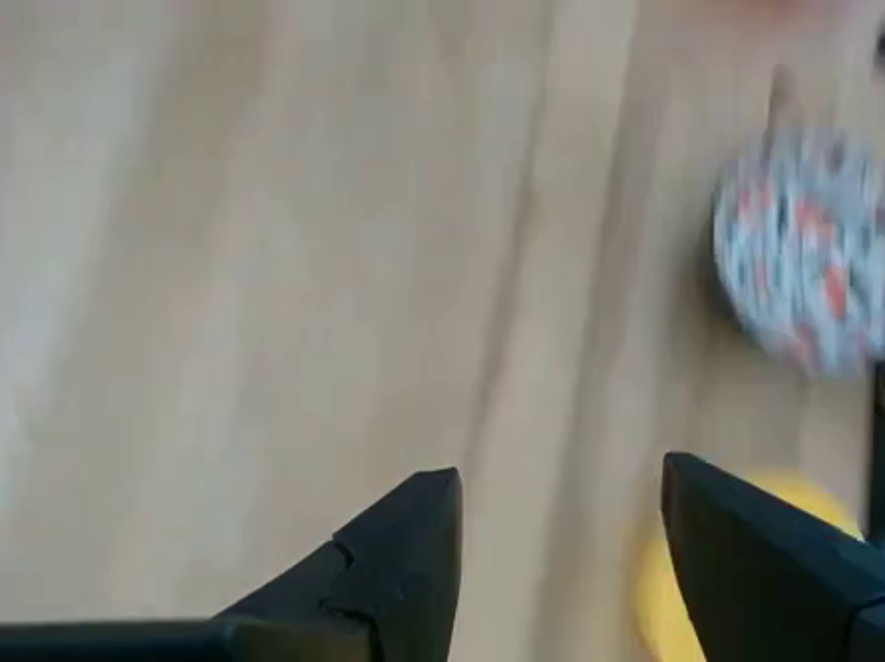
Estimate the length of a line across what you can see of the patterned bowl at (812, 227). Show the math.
True span: about 12.4 cm
Edge pixels: (806, 370), (821, 132)
Apparent span = sqrt((821 - 806)^2 + (370 - 132)^2) = 238 px
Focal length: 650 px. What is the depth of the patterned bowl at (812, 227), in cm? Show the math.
Distance = focal length * true span / apparent span = 650 * 12.4 / 238 = 33.9 cm
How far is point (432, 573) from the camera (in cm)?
8.2
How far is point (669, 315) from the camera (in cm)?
35.1
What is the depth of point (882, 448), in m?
0.368
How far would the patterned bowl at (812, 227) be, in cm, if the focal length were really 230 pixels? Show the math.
Distance = focal length * true span / apparent span = 230 * 12.4 / 238 = 12.0 cm
